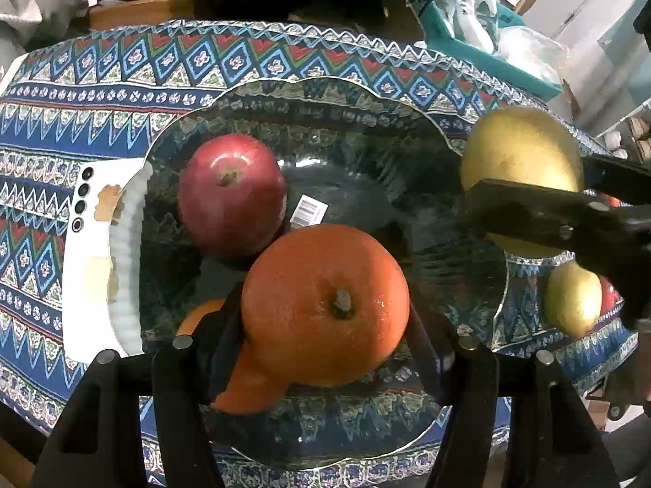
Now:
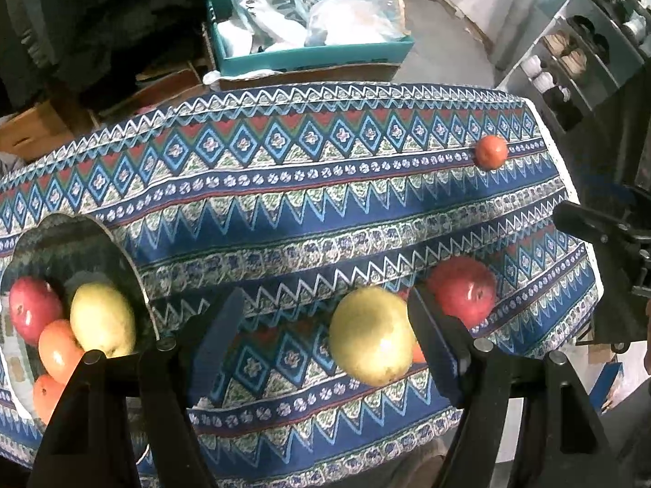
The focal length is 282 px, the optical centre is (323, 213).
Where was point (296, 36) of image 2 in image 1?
[488, 46]
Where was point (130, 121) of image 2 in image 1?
[394, 43]
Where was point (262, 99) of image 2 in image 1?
[505, 89]
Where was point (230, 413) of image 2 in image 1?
hidden
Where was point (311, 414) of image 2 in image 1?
hidden
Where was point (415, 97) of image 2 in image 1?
[577, 137]
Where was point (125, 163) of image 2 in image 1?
[388, 77]
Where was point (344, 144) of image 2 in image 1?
hidden
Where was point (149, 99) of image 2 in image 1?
hidden
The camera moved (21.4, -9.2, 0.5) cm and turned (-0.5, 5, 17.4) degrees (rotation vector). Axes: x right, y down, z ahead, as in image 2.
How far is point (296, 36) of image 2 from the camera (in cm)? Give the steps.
Match in image 1: (488, 46)
Lens distortion: too large to triangulate
Depth by eye: about 41.3 cm
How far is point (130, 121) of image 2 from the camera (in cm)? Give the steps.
Match in image 1: (394, 43)
Lens distortion: too large to triangulate
Depth by eye: about 25.1 cm
